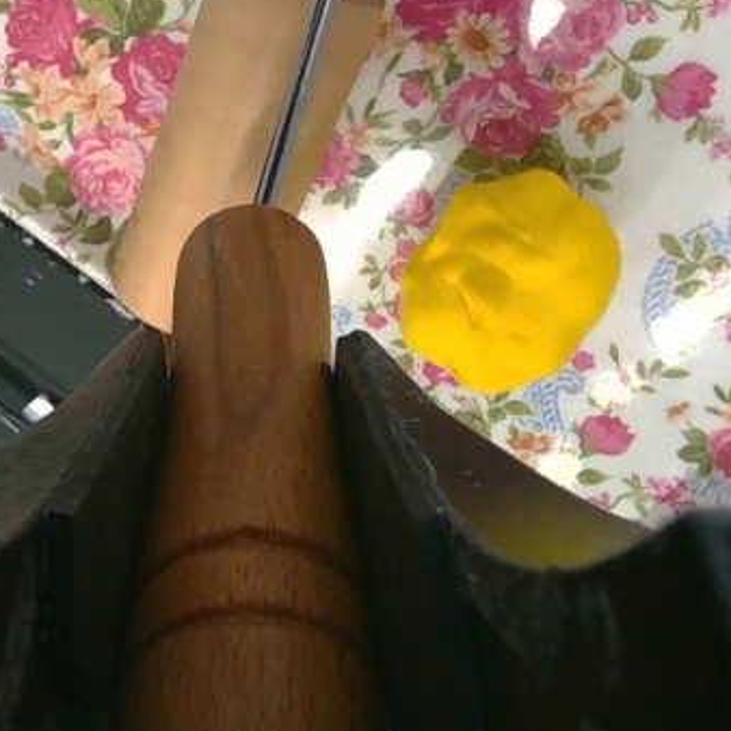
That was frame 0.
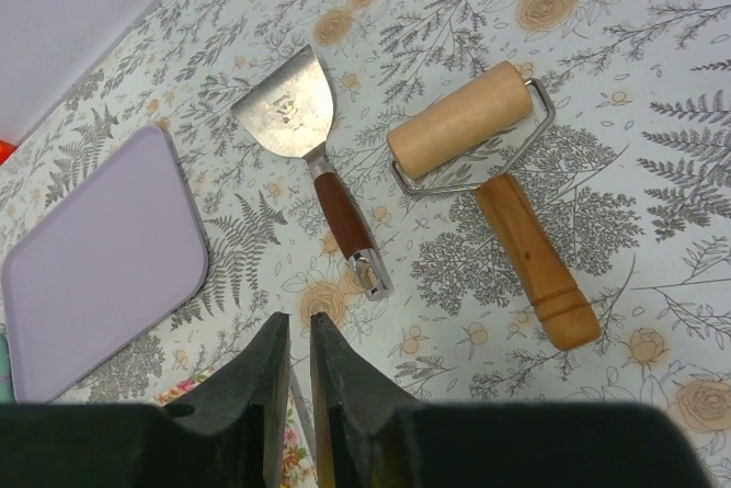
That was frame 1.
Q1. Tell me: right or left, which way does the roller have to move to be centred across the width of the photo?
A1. left

